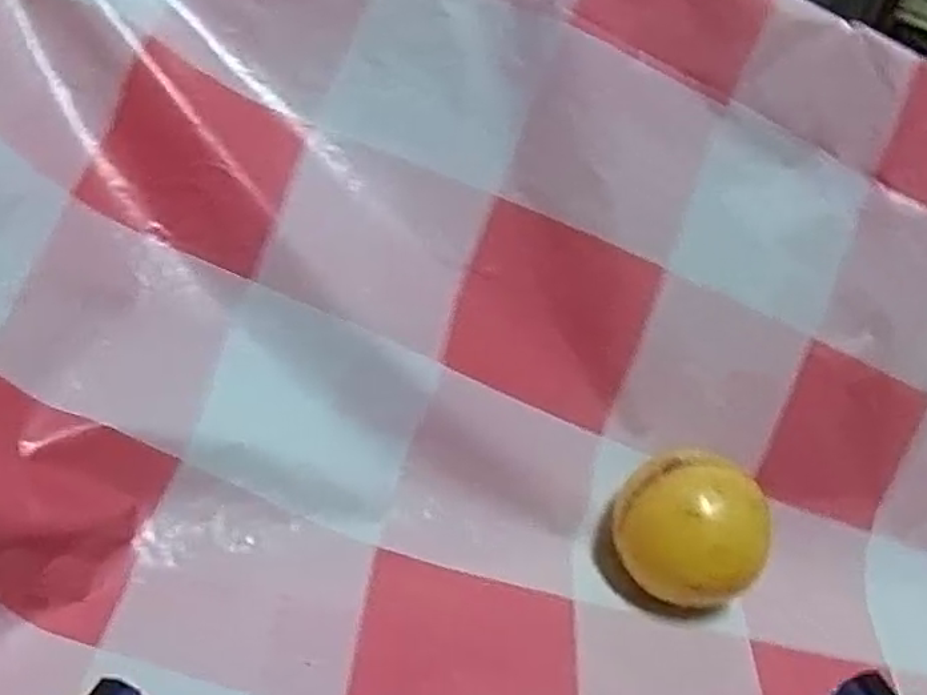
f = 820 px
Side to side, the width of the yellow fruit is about 4.5 centimeters.
